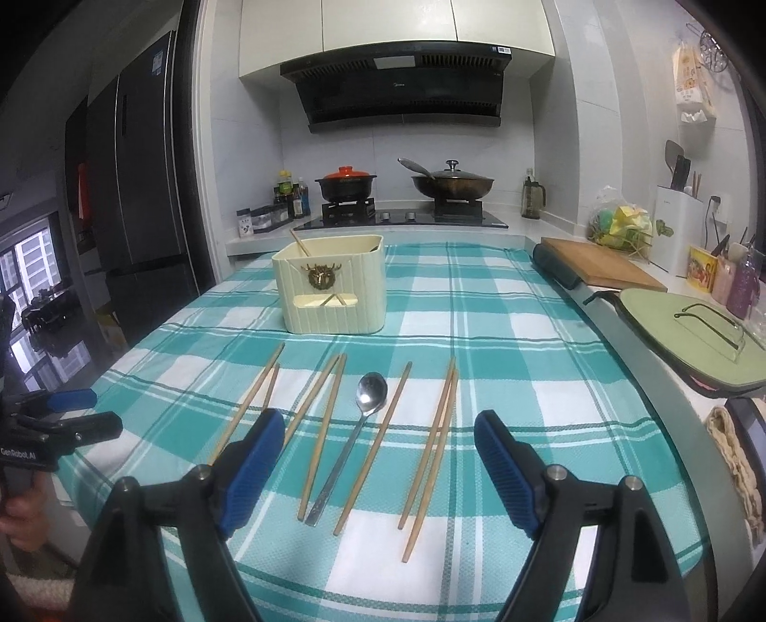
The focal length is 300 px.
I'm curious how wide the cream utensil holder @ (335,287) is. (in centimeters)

Maybe 15.8 centimeters.

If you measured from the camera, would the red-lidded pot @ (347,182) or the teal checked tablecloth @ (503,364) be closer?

That would be the teal checked tablecloth.

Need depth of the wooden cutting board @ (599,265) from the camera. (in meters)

Roughly 0.455 meters from the viewpoint.

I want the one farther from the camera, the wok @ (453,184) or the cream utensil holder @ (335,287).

I'd go with the wok.

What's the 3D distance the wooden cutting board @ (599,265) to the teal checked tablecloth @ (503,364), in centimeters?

Estimated: 34.6 centimeters.

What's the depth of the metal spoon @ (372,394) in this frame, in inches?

Its depth is about 11.9 inches.

